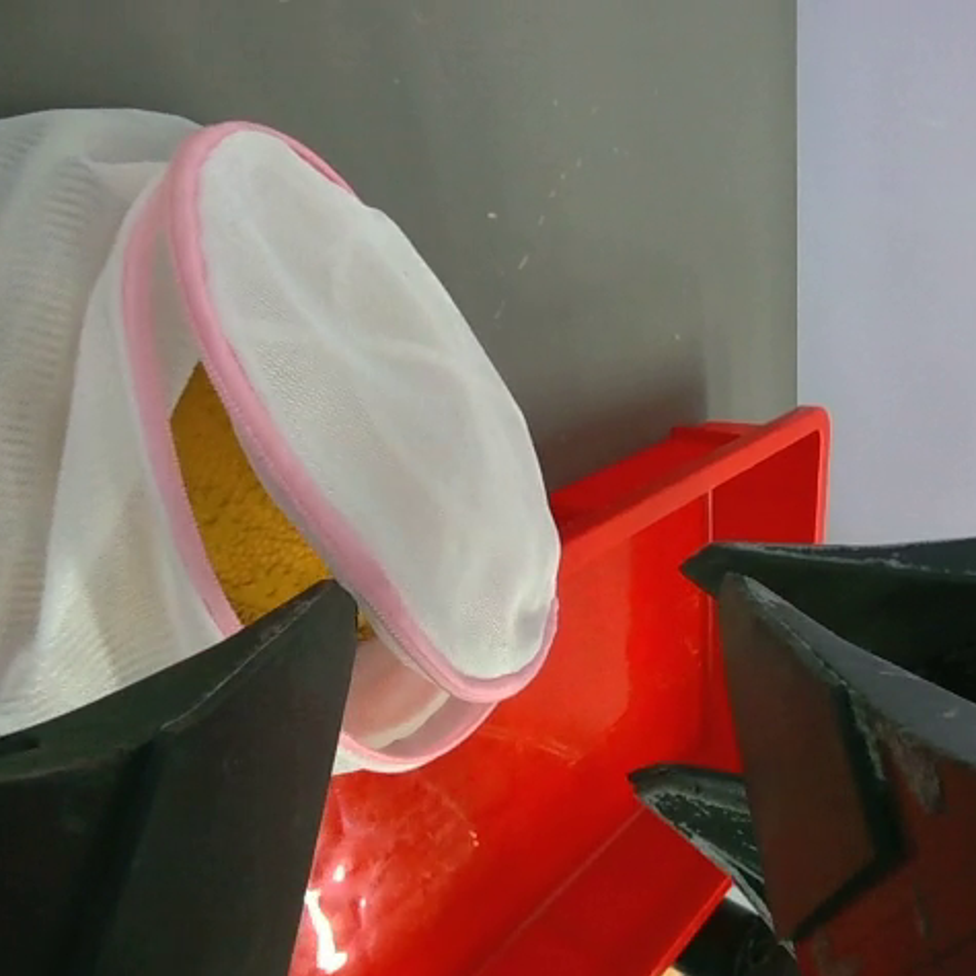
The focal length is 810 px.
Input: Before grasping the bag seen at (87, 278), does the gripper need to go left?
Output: yes
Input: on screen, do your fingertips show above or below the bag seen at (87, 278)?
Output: The fingertips appear below the bag seen at (87, 278) in the frame.
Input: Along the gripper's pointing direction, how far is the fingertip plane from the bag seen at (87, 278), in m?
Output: Around 0.067 metres to go.
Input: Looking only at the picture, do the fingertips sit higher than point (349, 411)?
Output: No.
